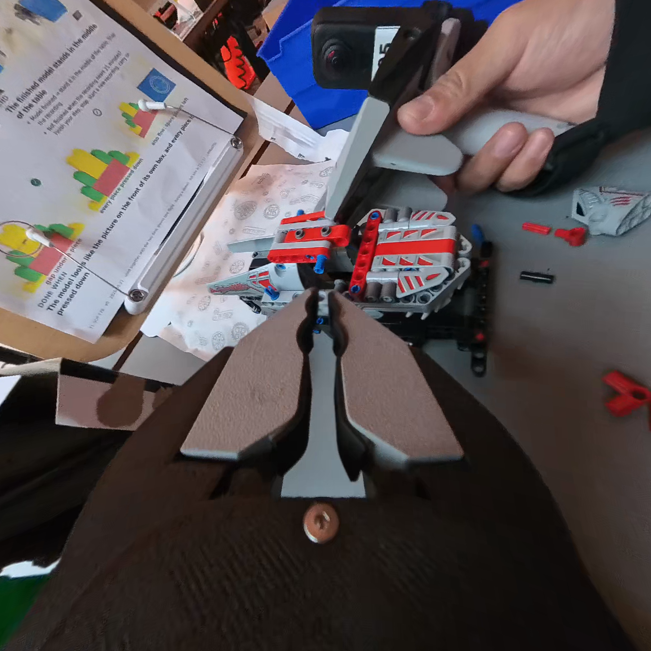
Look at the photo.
the grey table seen at 598,508 depth (from camera) (millimetres) = 125
the grey table seen at 598,508 to the surface at 612,529 dist (millimetres) = 7
how much farther the surface at 255,136 is than the surface at 188,186 (millimetres) = 45
estimated depth of the surface at 431,329 (millimetres) = 167
the surface at 612,529 camera depth (millimetres) = 121
the surface at 255,136 distance from the surface at 624,254 (millimetres) = 355
nearer of the surface at 102,389 and the surface at 637,306 = surface at 102,389
